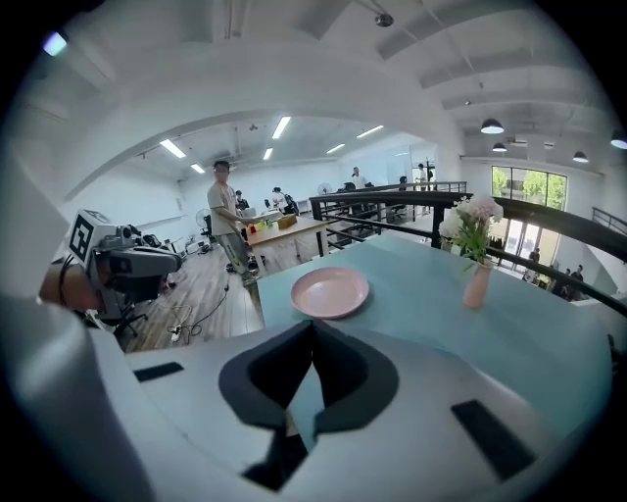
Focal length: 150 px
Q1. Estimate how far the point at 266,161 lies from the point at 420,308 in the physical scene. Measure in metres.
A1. approximately 6.306 metres

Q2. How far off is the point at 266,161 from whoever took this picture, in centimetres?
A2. approximately 515.6 centimetres

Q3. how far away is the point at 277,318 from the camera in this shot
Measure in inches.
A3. approximately 16.1 inches

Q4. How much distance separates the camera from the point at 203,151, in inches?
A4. approximately 142.8 inches

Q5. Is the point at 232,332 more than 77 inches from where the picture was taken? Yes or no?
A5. no

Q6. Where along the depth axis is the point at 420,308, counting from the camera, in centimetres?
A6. approximately 33.5 centimetres

